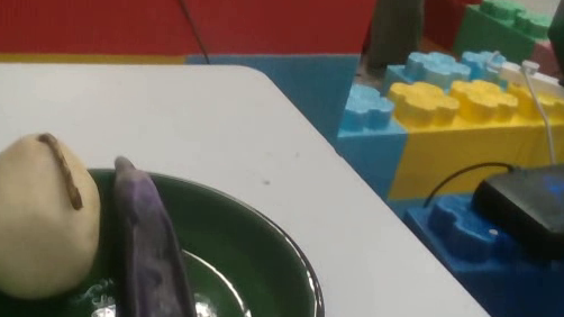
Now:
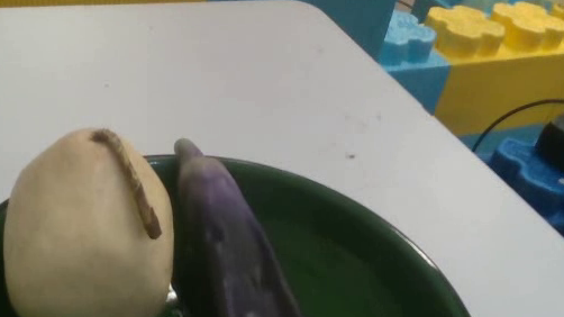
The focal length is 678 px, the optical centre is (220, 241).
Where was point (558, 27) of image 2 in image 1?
[511, 103]
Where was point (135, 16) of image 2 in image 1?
[107, 72]
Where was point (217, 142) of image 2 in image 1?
[159, 167]
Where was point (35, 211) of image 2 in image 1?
out of view
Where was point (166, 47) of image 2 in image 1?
[129, 97]
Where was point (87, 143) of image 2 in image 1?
[34, 142]
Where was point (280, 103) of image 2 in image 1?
[216, 142]
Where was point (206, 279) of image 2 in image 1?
[122, 251]
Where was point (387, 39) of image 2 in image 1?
[348, 108]
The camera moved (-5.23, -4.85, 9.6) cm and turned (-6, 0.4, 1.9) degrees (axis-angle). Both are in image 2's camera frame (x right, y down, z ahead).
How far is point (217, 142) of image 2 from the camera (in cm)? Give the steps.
In image 1: (159, 167)
Lens distortion: small
With the camera's turn undone = (159, 167) rotated by (6, -0.4, -1.9) degrees = (149, 96)
Parallax in x = 149 - 217 = -68 px
Pixels from centre = 149 - 220 = -71 px
Depth = (focal length · move right - pixels from centre · move ahead) / parallax = (678 · (-5.23) - (-71) · 9.6) / (-68) = (-3545.94 - (-681.6)) / (-68) = -2864.34 / (-68) = 42.1 cm
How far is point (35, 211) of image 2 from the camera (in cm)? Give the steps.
In image 1: out of view, so can't triangulate
Estimated depth ≈ 24.5 cm
